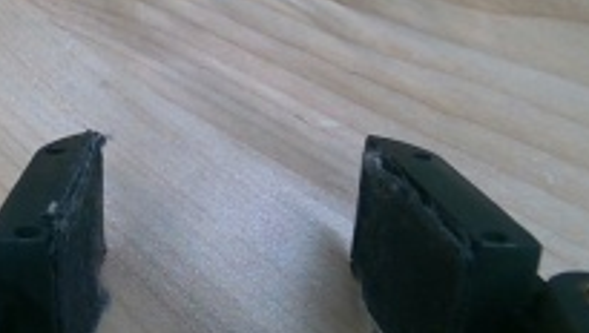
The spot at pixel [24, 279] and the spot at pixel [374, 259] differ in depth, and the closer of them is the spot at pixel [24, 279].
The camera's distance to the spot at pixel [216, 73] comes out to 5 inches.
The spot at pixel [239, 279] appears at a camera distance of 4 inches.
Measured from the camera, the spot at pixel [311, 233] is 5 inches away.
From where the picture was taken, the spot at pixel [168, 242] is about 4 inches away.
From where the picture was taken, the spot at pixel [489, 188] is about 5 inches away.
